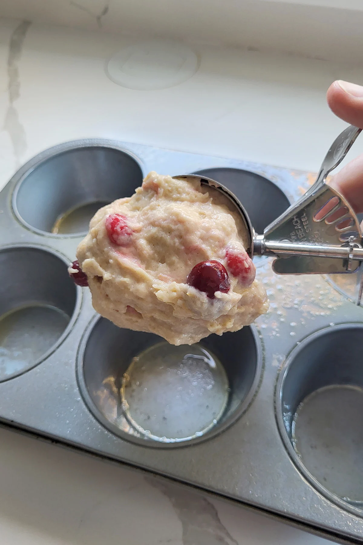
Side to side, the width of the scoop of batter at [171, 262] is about 75 millimeters.
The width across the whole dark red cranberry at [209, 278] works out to 15 millimeters.
